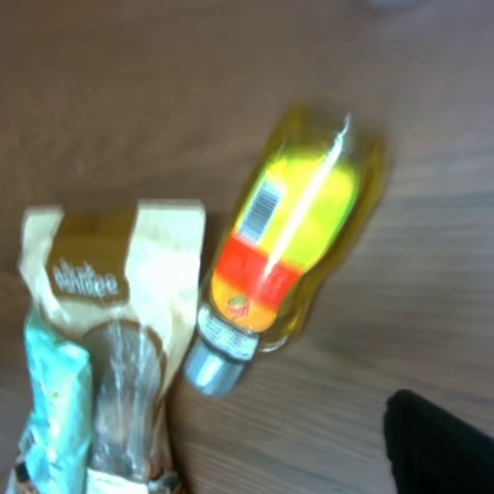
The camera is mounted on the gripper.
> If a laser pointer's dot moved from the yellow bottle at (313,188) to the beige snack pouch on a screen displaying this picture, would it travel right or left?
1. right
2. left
2.
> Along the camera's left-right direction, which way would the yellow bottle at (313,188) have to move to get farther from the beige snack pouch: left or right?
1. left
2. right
2.
